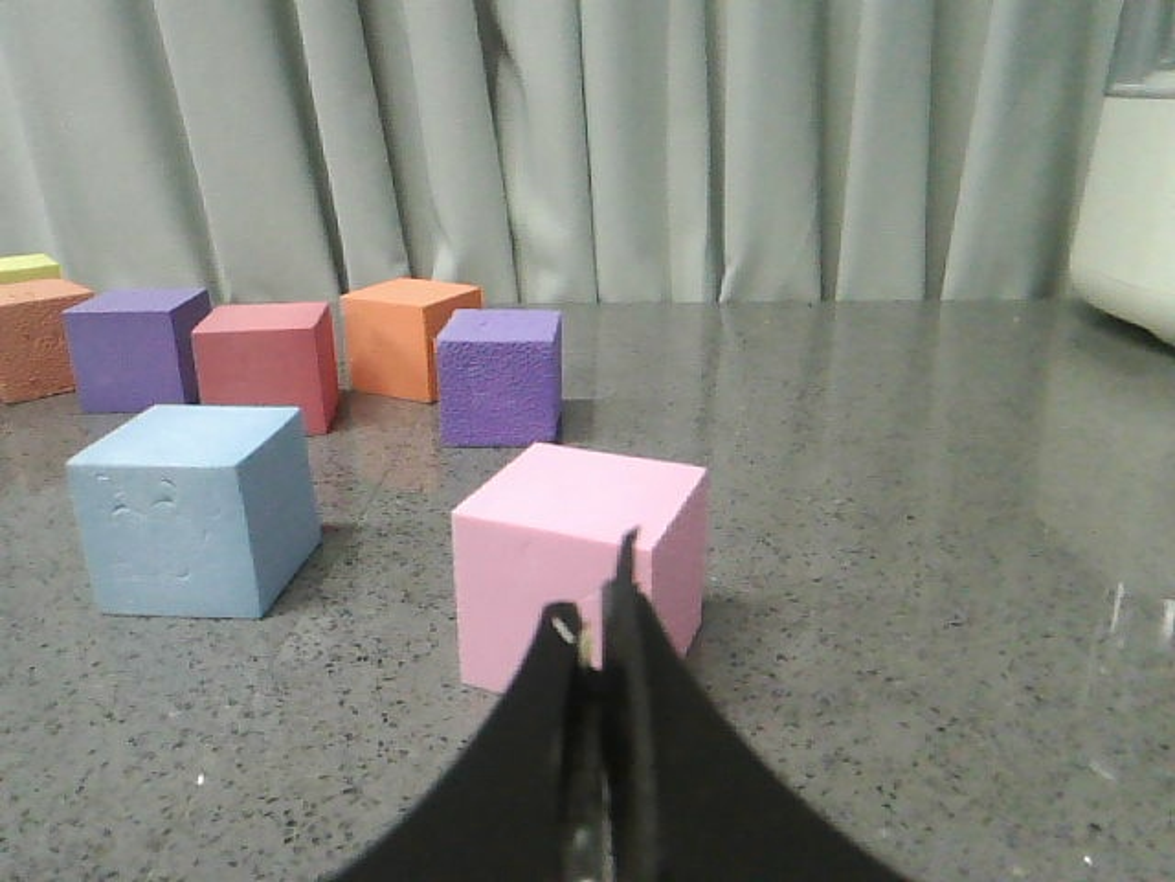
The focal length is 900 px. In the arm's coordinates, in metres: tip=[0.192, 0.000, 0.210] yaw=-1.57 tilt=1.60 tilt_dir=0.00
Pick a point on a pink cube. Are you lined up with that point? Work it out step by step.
Pink cube: at (579, 561)
Going straight down, the gripper lands: below the picture
Error right in the picture ≈ -0.007 m
Error up in the picture ≈ 0.124 m
Picture right, in the arm's axes = (cos(yaw), sin(yaw)) = (cos(-1.57), sin(-1.57)) = (0.001, -1.000)
Picture up, in the arm's axes = (-sin(yaw), cos(yaw)) = (1.000, 0.001)
Move = error right × picture right + error up × picture up = -0.007 × (0.001, -1.000) + 0.124 × (1.000, 0.001) = (0.124, 0.007) m
Target = tip + move = (0.192, 0.000) + (0.124, 0.007) = (0.316, 0.007) m
Length of the move = √(0.124² + 0.007²) = 0.124 m
Lined up (within 0.02 m)? 0.124 ≥ 0.02, so no
